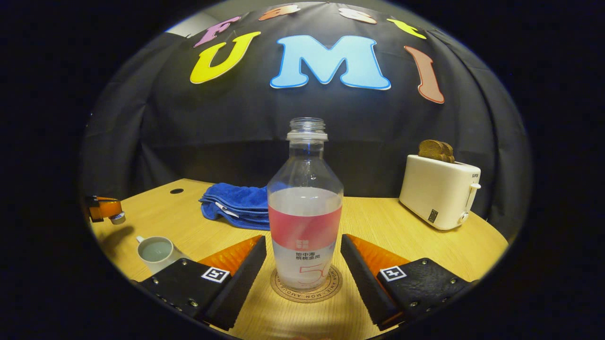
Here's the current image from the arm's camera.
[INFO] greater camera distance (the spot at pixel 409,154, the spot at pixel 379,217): the spot at pixel 409,154
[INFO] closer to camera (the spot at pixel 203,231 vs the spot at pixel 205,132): the spot at pixel 203,231
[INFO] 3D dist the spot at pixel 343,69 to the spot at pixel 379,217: 477mm
